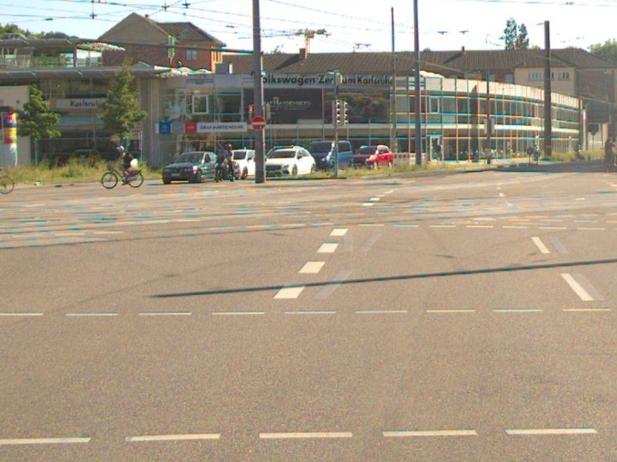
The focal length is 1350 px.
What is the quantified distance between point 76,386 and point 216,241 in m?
13.1

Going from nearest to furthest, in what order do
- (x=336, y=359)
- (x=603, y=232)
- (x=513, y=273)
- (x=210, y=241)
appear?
(x=336, y=359) → (x=513, y=273) → (x=210, y=241) → (x=603, y=232)

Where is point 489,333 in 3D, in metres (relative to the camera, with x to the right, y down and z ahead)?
(1.56, 0.85, 11.56)

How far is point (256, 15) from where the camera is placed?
5737 cm

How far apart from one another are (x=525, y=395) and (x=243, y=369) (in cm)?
220

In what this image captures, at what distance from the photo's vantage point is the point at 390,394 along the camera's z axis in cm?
869

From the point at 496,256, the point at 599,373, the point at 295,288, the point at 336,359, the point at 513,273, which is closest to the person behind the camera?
the point at 599,373

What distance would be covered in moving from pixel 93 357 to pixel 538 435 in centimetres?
429

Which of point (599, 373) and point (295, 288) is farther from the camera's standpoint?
point (295, 288)

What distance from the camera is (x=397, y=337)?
1147 cm

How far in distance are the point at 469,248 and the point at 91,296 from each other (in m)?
7.52

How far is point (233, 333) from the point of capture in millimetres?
11750

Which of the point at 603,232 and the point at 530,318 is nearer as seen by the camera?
the point at 530,318

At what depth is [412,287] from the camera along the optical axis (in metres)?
15.5

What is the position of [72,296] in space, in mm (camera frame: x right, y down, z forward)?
(-2532, 667, 14916)

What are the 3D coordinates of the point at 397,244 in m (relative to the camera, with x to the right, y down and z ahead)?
(1.43, 0.21, 21.60)

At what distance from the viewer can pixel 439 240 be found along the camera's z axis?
2226 cm

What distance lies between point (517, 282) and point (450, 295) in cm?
154

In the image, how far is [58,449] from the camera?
23.7 ft

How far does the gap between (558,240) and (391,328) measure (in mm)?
10819

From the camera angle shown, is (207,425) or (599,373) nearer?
(207,425)

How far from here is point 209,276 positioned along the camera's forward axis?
56.3 feet

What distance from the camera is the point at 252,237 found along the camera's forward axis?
2305cm
